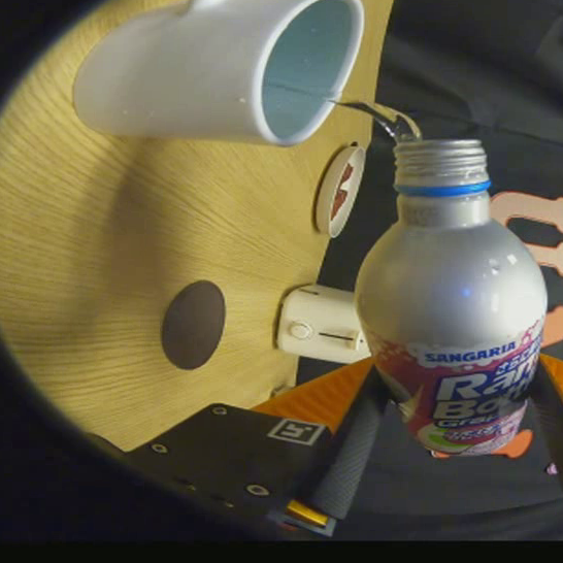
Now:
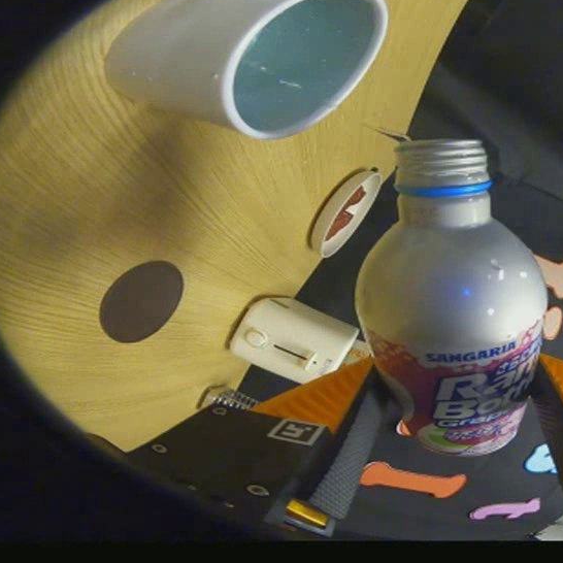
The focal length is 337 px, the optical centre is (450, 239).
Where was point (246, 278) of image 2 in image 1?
[273, 276]
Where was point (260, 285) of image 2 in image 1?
[285, 278]
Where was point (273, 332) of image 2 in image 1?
[314, 320]
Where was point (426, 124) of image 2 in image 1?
[390, 89]
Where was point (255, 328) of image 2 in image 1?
[296, 321]
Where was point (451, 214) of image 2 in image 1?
moved
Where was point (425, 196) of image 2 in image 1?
moved
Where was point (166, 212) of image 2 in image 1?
[188, 234]
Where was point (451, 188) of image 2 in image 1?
moved
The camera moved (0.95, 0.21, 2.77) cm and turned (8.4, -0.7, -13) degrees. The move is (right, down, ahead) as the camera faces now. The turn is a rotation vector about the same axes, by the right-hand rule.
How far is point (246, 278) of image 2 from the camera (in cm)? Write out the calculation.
Same point in image 1: (273, 276)
Lens distortion: too large to triangulate
Depth ≈ 38.9 cm
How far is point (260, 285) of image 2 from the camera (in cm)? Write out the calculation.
Same point in image 1: (285, 278)
Lens distortion: too large to triangulate
Depth ≈ 44.4 cm
